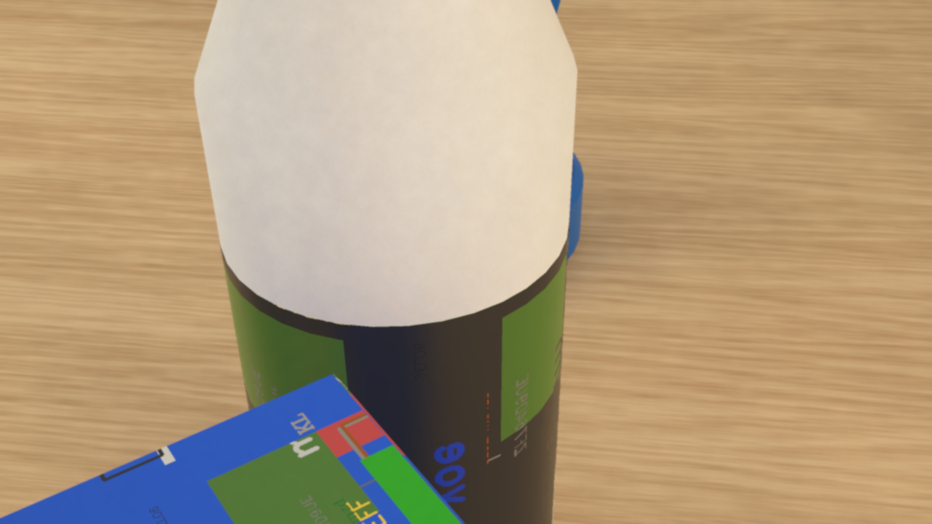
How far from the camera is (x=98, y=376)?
42.1 cm

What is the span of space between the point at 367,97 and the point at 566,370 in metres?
0.254

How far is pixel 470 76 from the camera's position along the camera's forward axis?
187mm

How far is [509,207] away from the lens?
20.2 cm

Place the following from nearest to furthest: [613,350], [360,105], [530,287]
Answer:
[360,105]
[530,287]
[613,350]

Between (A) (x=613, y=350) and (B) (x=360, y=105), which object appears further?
(A) (x=613, y=350)

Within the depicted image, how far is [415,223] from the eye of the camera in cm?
19.4

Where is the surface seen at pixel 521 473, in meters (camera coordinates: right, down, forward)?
(0.013, 0.048, 0.248)

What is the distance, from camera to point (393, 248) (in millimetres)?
197

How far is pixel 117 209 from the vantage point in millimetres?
517

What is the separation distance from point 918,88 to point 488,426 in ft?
1.556

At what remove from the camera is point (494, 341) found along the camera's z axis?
8.59 inches

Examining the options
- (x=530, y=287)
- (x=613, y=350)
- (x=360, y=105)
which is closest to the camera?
(x=360, y=105)

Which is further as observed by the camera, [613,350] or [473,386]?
[613,350]

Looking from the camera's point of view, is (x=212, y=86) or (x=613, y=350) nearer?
(x=212, y=86)

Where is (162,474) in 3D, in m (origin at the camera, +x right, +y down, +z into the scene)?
(-0.044, 0.031, 0.157)

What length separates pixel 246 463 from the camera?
0.159 meters

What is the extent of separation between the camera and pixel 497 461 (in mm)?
239

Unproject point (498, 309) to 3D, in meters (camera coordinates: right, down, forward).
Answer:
(0.006, 0.009, 0.214)

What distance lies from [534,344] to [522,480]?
3.9cm

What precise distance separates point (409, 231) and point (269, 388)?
0.192ft
